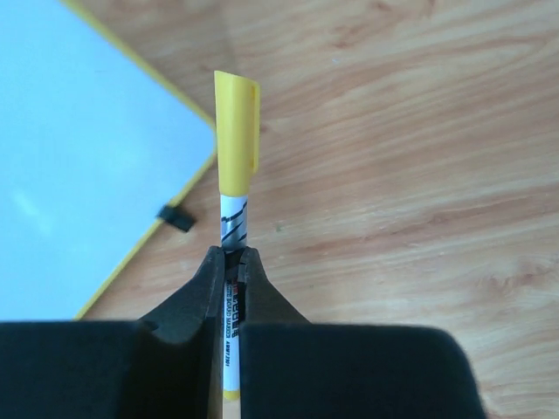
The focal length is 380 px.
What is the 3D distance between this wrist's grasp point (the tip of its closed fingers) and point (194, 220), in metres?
0.176

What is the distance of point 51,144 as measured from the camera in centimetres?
23.4

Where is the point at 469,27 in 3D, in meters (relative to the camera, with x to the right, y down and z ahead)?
(0.147, -0.141, 0.300)

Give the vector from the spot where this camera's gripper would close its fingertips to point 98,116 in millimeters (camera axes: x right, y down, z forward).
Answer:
(-103, -81, 92)

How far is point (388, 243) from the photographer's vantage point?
29.7 centimetres

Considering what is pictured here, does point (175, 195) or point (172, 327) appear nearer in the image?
point (172, 327)

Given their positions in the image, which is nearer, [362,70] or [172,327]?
[172,327]

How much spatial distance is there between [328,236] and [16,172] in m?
0.229

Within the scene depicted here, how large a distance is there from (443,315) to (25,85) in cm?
31.9

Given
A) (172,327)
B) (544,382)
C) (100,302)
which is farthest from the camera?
(100,302)

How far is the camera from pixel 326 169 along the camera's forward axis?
0.311 metres

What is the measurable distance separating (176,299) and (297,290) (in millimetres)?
222

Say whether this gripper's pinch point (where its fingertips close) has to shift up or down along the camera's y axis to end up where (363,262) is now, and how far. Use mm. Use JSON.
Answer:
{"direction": "down", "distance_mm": 23}

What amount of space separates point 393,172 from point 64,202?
0.248 m

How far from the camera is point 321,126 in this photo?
0.315 m

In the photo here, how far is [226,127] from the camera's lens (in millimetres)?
121

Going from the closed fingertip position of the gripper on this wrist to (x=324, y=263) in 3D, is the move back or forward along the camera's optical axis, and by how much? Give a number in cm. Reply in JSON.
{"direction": "forward", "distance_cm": 15.6}

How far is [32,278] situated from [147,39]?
241 millimetres

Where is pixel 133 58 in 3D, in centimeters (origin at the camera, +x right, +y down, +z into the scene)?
(-9.5, -9.7, 23.4)

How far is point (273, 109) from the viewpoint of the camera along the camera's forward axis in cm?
32.4

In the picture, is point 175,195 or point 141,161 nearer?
point 141,161

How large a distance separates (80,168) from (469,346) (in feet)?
0.998

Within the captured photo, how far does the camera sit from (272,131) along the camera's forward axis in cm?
32.2

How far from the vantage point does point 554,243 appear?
276mm

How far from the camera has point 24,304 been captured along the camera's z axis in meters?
0.284

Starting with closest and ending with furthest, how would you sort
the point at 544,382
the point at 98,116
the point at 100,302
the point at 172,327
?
the point at 172,327 → the point at 98,116 → the point at 544,382 → the point at 100,302

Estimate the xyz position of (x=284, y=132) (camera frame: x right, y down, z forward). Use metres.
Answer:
(0.004, -0.066, 0.320)
